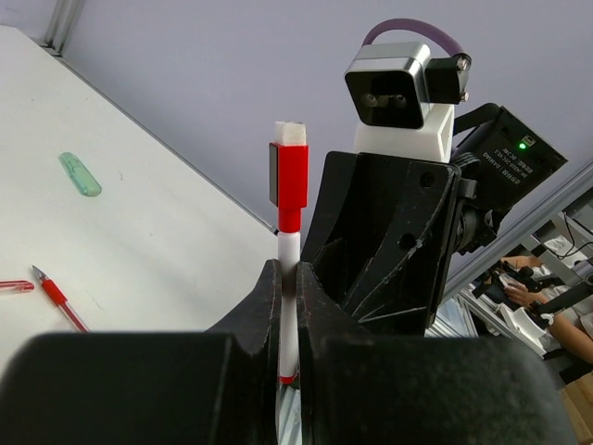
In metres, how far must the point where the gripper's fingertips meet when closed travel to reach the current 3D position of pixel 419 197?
0.078

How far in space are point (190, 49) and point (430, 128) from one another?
2.297 feet

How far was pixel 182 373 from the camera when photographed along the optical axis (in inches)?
1.52

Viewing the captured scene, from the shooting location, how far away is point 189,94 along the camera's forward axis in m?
0.784

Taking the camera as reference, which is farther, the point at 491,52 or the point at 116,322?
the point at 491,52

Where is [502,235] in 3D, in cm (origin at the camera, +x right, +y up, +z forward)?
(42.7, -1.9, 74.8)

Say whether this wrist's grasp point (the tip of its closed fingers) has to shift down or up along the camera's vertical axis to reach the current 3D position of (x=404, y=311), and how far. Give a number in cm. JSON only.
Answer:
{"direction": "down", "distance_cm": 2.7}

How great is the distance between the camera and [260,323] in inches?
3.49

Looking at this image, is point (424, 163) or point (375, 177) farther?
point (375, 177)

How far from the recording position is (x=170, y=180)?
2.171ft

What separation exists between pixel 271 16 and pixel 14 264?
0.605 meters

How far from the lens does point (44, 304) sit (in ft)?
1.173

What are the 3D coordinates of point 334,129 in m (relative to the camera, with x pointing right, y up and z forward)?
(0.075, 0.200, 0.749)

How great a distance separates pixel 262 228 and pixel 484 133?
546 millimetres

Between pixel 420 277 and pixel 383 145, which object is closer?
pixel 420 277

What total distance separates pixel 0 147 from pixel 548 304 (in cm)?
152.4

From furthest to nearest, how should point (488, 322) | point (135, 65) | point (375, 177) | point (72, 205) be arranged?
1. point (488, 322)
2. point (135, 65)
3. point (72, 205)
4. point (375, 177)

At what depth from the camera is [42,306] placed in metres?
0.356

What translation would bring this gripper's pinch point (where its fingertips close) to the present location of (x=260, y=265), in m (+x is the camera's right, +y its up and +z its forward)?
(-0.064, -0.052, 0.497)

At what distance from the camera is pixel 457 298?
119.2 centimetres

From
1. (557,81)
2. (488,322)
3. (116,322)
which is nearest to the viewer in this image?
(116,322)

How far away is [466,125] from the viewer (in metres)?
0.254

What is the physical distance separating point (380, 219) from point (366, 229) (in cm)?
1.1

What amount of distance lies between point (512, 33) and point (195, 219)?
25.31 inches

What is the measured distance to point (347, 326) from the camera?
8.4 centimetres

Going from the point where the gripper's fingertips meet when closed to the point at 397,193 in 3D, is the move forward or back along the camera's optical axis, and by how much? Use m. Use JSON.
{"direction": "forward", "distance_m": 0.052}

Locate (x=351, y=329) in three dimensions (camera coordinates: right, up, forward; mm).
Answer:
(12, -23, 82)
